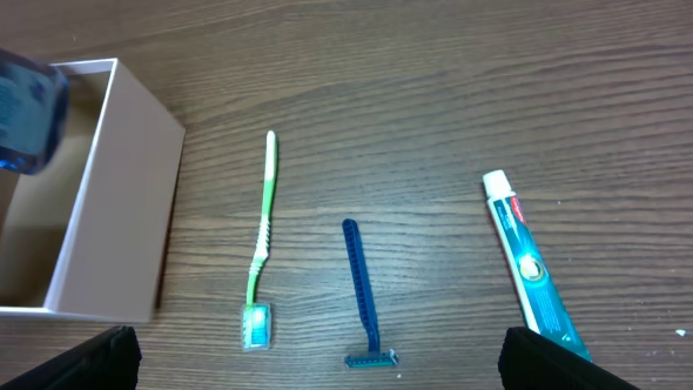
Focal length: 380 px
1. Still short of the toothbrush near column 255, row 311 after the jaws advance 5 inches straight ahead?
Yes.
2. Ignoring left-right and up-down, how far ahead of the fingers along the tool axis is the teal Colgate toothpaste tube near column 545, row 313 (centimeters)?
About 13.8 centimeters.
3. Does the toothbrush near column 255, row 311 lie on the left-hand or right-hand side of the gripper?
Left.
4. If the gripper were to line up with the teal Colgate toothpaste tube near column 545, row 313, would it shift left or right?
Right.
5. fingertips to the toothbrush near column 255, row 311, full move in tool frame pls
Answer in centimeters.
Left by 4.8 centimeters, down by 12.9 centimeters and forward by 17.0 centimeters.
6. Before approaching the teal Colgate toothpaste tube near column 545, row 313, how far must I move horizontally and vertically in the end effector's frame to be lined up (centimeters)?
Right by 16.0 centimeters and down by 10.3 centimeters.
